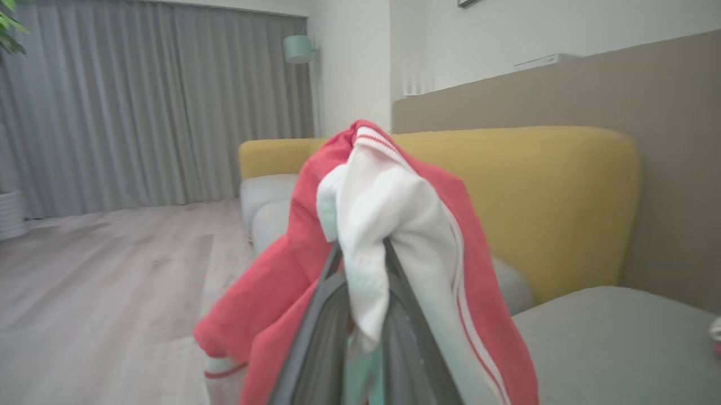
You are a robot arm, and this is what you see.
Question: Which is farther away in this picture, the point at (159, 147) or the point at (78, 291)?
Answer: The point at (159, 147)

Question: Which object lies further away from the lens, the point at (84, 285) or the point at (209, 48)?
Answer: The point at (209, 48)

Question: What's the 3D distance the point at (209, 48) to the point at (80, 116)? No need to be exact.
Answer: 5 ft

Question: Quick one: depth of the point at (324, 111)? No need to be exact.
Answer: 10 ft

